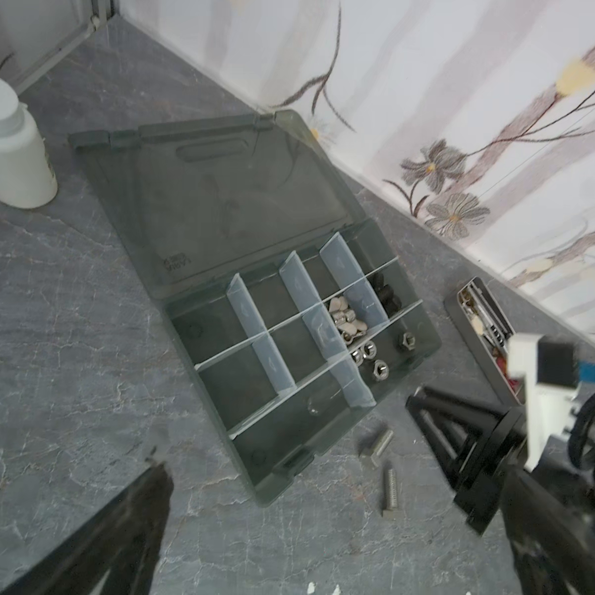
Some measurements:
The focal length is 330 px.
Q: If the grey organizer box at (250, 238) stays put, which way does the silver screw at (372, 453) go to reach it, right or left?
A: left
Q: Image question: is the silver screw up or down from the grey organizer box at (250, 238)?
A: down
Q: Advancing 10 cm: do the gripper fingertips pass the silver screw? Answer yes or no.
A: No
